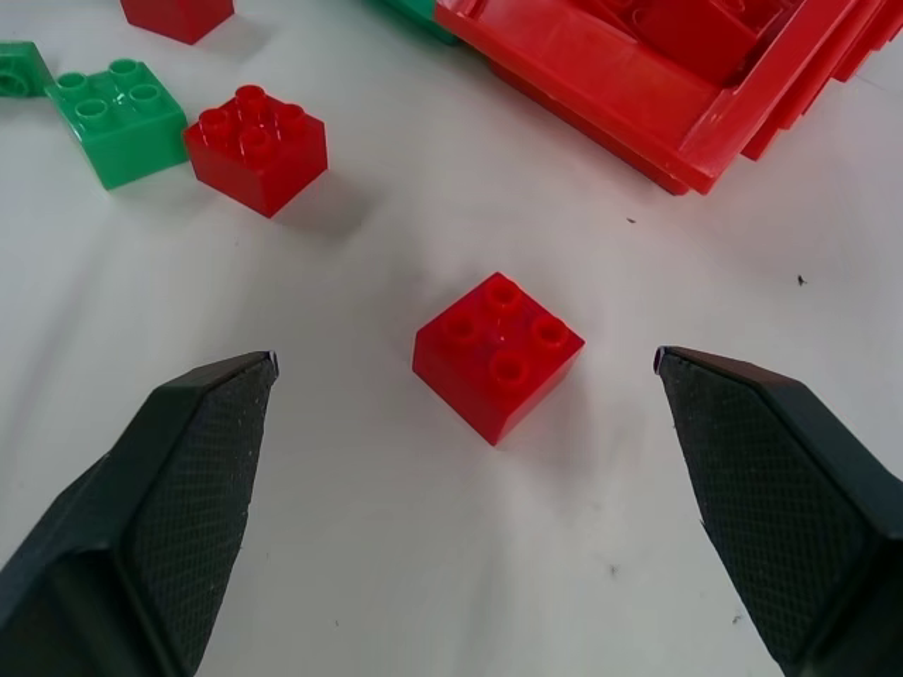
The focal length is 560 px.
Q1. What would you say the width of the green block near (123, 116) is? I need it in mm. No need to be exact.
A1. 34 mm

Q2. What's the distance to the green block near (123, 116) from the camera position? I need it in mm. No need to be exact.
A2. 187 mm

